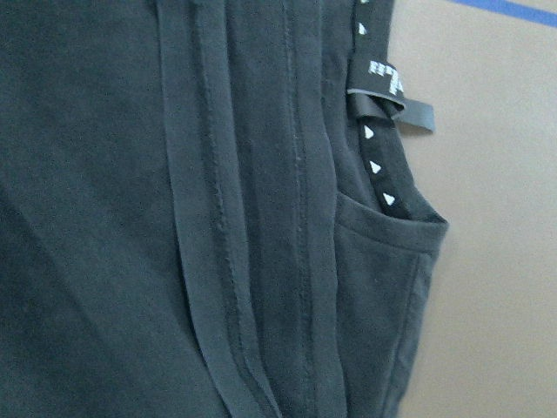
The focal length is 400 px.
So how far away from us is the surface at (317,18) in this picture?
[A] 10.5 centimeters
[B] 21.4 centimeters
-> [B] 21.4 centimeters
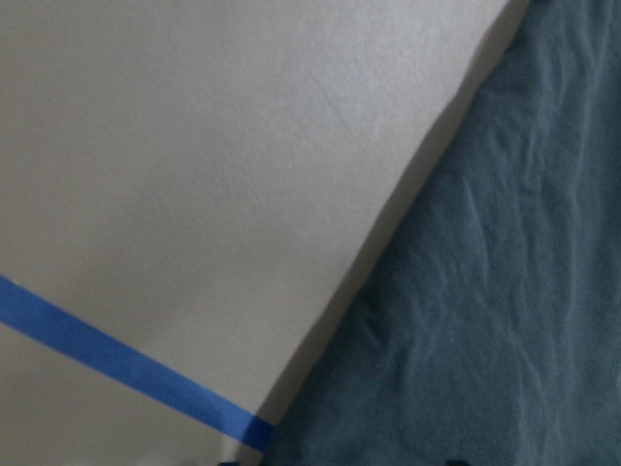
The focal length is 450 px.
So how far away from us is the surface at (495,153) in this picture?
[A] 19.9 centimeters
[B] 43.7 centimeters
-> [A] 19.9 centimeters
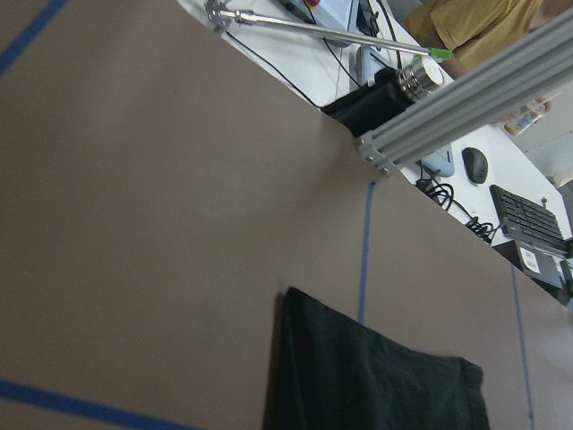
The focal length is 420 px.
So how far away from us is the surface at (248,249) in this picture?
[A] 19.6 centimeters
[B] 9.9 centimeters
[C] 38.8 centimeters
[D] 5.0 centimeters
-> [C] 38.8 centimeters
